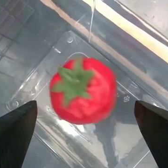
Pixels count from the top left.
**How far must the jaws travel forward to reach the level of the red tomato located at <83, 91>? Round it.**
2 cm.

